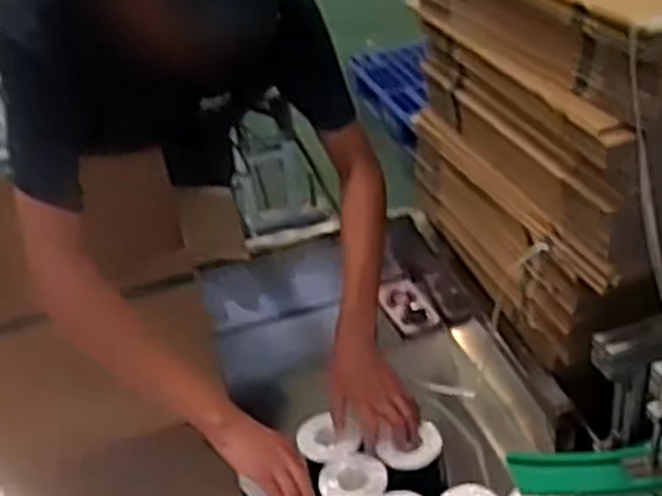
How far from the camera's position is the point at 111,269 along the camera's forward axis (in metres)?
1.09

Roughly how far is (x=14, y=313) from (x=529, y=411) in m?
0.72

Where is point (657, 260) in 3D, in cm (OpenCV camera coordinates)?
(36.8, 1.6, 95.4)

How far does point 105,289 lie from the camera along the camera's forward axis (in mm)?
1069

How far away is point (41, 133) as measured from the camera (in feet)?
3.34

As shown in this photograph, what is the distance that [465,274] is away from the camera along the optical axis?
1411mm

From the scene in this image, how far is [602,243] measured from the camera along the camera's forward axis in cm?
96.5

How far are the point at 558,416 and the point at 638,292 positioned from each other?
227 mm

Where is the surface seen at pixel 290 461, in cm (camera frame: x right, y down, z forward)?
(-5.2, 27.8, 109.5)

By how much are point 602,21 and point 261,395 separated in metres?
1.04

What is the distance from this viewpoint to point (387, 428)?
116.4 cm

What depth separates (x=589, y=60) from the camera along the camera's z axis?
94.7cm

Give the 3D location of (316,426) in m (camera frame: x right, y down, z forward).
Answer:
(-0.020, 0.254, 1.203)

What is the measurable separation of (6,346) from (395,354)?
0.67 meters

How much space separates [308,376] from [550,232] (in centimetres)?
76.1

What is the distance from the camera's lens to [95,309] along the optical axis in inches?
42.48

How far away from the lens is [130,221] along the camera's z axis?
115.5 centimetres
